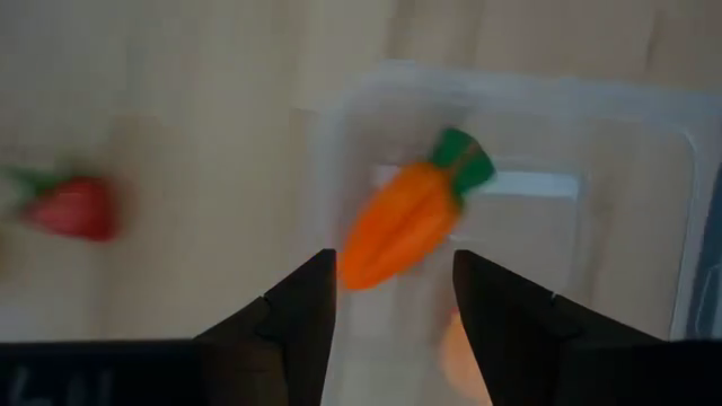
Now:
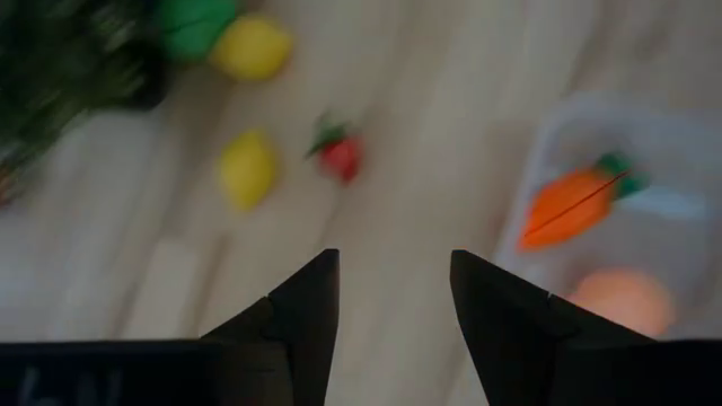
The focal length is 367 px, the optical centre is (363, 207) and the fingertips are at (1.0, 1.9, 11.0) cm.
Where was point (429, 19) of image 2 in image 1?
out of view
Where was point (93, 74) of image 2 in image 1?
out of view
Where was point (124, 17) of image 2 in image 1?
out of view
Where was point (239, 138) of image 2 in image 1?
out of view
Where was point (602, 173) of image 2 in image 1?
[446, 160]
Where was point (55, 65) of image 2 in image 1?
out of view
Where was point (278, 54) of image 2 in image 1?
out of view
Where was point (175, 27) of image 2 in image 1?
out of view
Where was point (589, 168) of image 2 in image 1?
[425, 157]
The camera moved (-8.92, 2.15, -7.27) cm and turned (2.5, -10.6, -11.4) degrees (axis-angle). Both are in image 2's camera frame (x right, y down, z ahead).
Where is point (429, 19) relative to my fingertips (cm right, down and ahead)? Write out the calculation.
Match in image 1: out of view, so can't triangulate
Depth by eye: about 28.7 cm
Right of the camera = (x - centre x) * depth / focal length = (429 - 363) * 28.7 / 367 = 5.2 cm
Down from the camera = (y - centre y) * depth / focal length = (19 - 207) * 28.7 / 367 = -14.7 cm
From the fingertips = (right, down, depth) - fingertips = (5.2, -14.7, 28.7) - (1.0, 1.9, 11.0) = (4.2, -16.6, 17.7) cm
If I closed now, would that point be between the fingertips? no
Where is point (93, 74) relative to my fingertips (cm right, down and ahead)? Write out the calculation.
Match in image 1: out of view, so can't triangulate
Depth by eye: about 17.9 cm
Right of the camera: about -13.4 cm
Down from the camera: about -6.5 cm
From the fingertips = (right, down, depth) - fingertips = (-13.4, -6.5, 17.9) - (1.0, 1.9, 11.0) = (-14.4, -8.4, 6.9) cm
If I closed now, would that point be between the fingertips? no
